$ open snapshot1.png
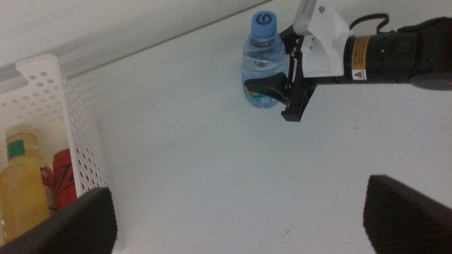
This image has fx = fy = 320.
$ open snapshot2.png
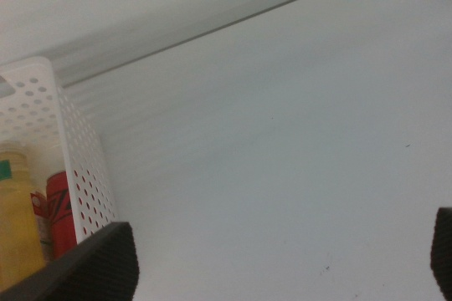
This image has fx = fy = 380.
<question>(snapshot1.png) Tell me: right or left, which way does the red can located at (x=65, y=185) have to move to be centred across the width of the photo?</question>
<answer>Right.</answer>
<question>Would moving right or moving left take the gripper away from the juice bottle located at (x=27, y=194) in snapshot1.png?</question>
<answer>Right.</answer>
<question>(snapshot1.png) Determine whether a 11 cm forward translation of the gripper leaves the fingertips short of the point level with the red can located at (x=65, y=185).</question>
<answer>Yes.</answer>
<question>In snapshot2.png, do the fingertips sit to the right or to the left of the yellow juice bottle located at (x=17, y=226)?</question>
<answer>Right.</answer>
